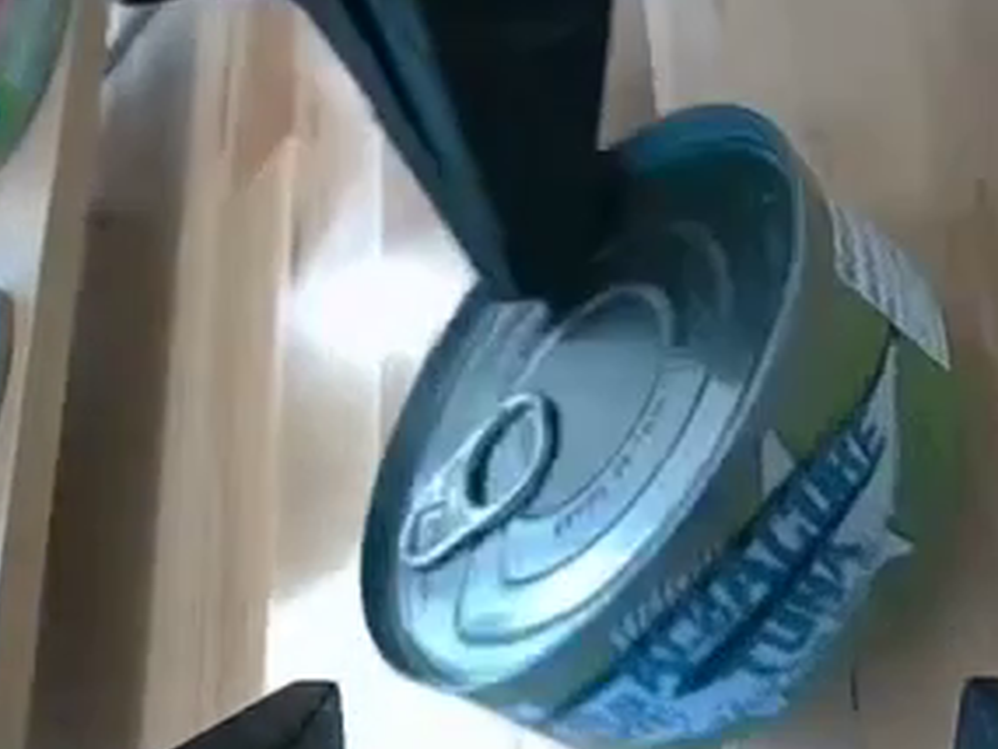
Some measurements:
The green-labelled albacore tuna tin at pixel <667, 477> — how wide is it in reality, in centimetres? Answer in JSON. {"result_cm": 7.7}
